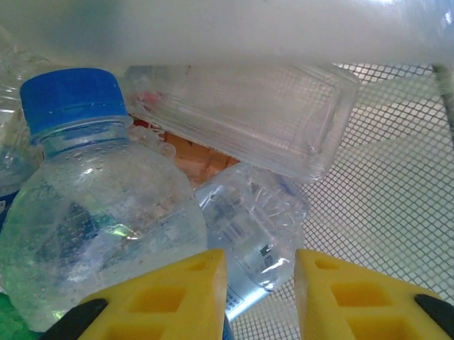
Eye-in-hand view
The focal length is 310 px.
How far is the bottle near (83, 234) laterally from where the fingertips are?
left 6 centimeters
